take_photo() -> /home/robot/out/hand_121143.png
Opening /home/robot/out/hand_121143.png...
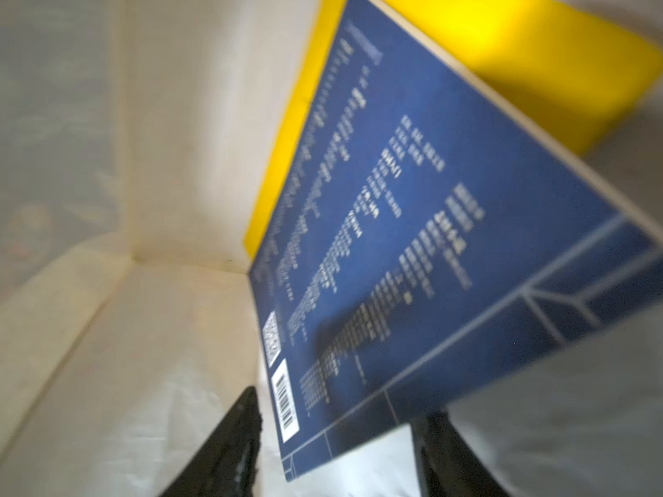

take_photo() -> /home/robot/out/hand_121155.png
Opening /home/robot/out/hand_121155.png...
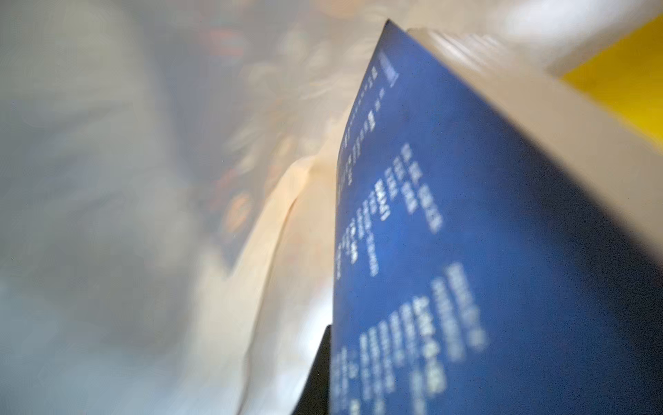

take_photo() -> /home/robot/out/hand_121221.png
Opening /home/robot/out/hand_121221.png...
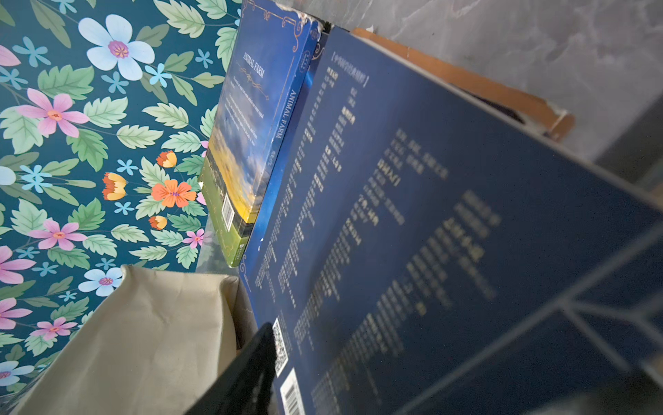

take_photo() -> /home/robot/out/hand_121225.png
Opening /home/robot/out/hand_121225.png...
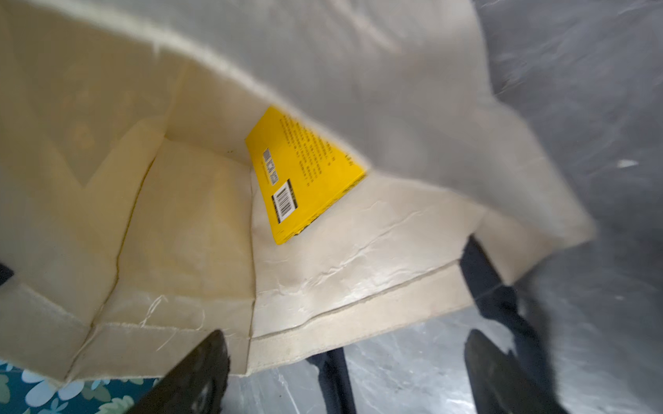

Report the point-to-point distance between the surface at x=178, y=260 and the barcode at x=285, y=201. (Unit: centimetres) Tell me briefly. Close to 10.6cm.
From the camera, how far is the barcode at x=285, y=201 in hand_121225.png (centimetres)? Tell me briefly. Estimated at 27.2cm.
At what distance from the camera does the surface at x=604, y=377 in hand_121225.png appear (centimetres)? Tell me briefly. About 12.2cm from the camera.
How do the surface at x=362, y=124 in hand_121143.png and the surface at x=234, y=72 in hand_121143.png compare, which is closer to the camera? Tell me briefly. The surface at x=362, y=124 in hand_121143.png.
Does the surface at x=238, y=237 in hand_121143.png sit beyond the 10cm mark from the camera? yes
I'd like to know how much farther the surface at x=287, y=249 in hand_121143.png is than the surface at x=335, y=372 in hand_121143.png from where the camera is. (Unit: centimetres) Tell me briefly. by 4.7cm
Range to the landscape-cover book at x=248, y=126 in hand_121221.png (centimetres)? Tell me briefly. Maybe 19.4cm.
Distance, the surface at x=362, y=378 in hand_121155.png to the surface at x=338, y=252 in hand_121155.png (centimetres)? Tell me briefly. Estimated: 3.5cm.
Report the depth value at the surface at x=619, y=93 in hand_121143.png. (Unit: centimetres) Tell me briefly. I'd say 7.4cm.
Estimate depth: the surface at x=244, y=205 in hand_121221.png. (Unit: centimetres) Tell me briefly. 18.9cm.
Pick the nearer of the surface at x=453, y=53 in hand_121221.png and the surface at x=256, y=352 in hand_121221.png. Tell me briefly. That would be the surface at x=256, y=352 in hand_121221.png.
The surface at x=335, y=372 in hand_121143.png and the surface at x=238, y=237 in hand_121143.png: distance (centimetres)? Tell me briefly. approx 16.1cm
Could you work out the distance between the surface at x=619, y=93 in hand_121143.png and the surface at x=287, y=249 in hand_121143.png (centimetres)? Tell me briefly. Roughly 14.2cm in a straight line.
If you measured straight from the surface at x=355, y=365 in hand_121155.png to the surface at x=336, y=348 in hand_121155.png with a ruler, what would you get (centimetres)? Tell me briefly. They're about 1.0cm apart.
